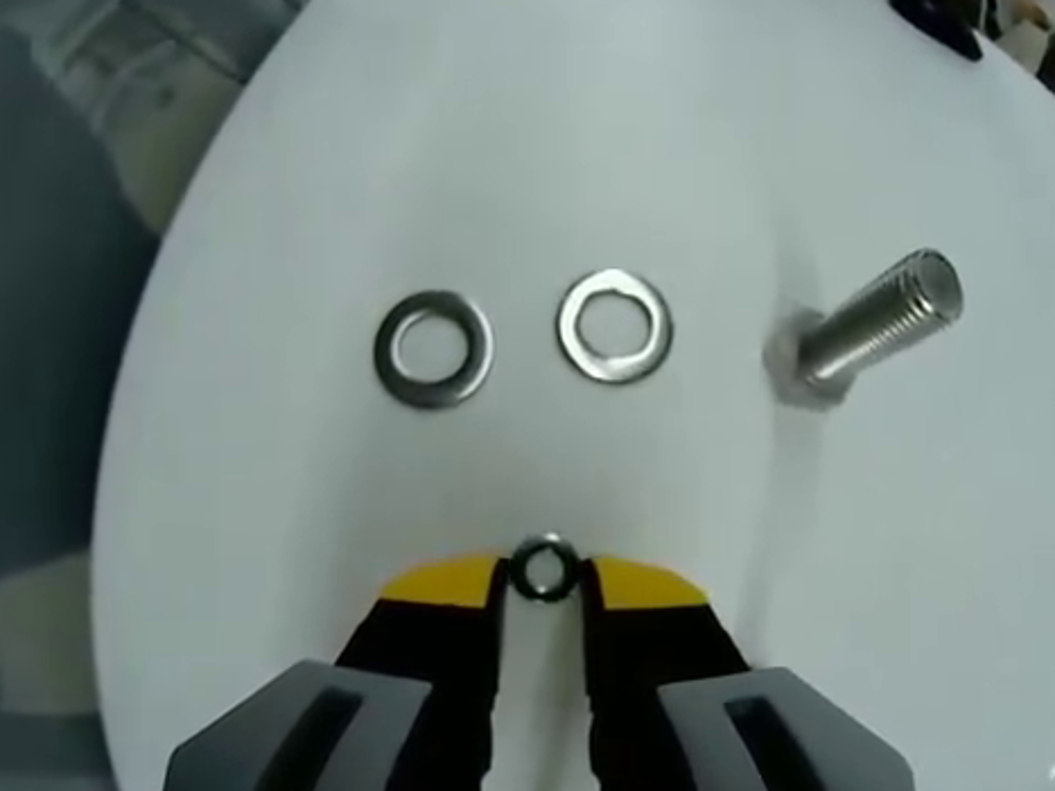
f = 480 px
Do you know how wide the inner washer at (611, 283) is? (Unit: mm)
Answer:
35
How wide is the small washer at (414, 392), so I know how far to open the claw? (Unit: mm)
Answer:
36
